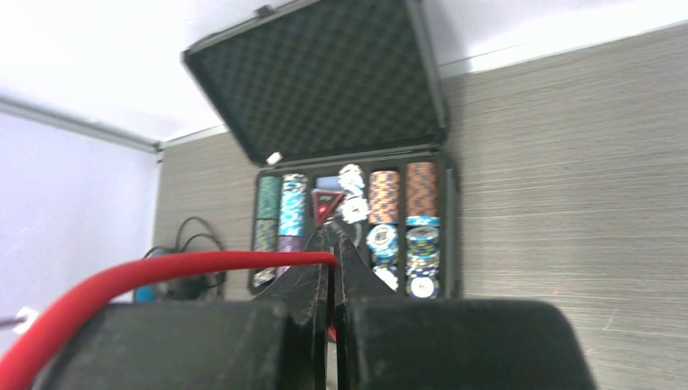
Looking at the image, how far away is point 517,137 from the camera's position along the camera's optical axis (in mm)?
447

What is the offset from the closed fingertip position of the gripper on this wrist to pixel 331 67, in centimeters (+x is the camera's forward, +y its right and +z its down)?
(29.3, -0.7, -18.4)

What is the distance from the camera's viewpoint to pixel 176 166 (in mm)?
831

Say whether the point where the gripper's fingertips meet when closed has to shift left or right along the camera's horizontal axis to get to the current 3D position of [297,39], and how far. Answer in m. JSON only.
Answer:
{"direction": "left", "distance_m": 0.049}

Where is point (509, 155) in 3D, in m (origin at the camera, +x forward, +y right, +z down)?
(0.449, 0.218, -0.056)

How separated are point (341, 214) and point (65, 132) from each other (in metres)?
0.68

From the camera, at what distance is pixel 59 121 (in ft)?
2.43

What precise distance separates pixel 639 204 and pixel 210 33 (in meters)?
0.56

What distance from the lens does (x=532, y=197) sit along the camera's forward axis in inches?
16.83

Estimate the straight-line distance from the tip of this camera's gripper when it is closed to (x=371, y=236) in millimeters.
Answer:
324

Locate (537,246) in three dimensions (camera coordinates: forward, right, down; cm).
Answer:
(41.7, 23.7, 5.6)

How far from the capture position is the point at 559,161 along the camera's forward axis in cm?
41.8

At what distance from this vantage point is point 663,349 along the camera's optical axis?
0.35 metres

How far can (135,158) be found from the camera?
89.1 cm

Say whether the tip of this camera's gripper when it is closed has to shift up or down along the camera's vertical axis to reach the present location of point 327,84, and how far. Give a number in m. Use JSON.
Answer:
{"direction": "up", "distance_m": 0.169}

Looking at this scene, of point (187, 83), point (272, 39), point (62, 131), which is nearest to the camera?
point (272, 39)

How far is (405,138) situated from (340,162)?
0.342 ft

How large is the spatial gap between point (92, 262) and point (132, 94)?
403 millimetres

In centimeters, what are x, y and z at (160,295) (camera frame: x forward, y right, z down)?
(64.0, -32.9, 17.6)

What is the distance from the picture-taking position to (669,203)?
1.182 ft

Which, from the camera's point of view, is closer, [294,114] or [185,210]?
[294,114]

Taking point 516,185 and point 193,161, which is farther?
point 193,161

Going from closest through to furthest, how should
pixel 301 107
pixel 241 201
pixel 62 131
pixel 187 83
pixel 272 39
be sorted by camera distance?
pixel 272 39
pixel 301 107
pixel 187 83
pixel 241 201
pixel 62 131

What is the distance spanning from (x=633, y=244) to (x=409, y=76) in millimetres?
304

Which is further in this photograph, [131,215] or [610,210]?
[131,215]

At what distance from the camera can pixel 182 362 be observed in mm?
31
